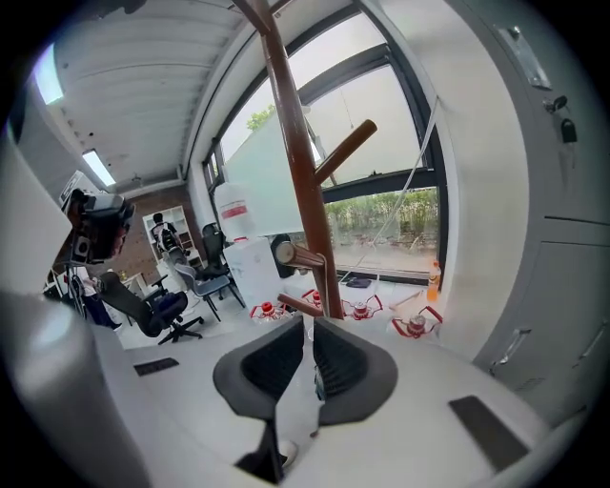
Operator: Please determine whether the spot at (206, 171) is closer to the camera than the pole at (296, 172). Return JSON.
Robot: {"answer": false}
